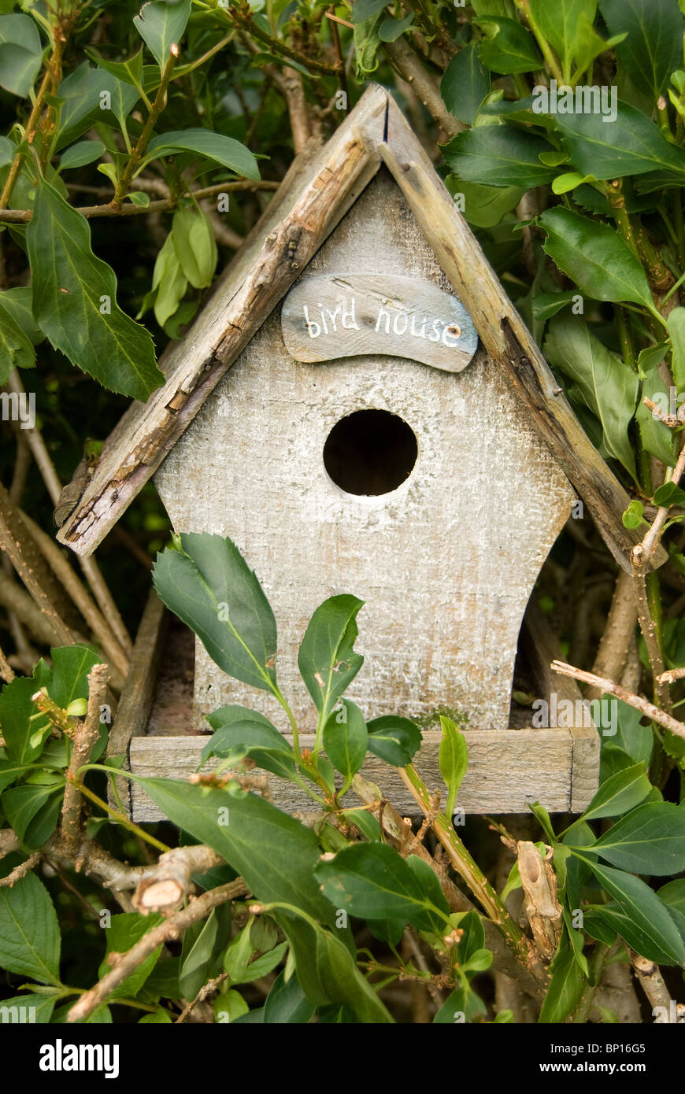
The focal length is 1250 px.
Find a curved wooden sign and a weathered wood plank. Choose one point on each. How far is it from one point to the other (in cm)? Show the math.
Curved wooden sign: pixel (375, 319), depth ≈ 41.9 cm
Weathered wood plank: pixel (501, 330), depth ≈ 40.7 cm
Gap across the image ≈ 4.1 cm
Depth gap = 41.9 - 40.7 = 1.2 cm
Total distance = √(gap across the image² + depth gap²) = √(4.1² + 1.2²) = 4.3 cm
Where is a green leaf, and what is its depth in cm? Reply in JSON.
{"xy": [83, 300], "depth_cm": 40.9}
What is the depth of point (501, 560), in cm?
44.3
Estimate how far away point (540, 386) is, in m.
0.412
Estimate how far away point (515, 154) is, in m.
0.424
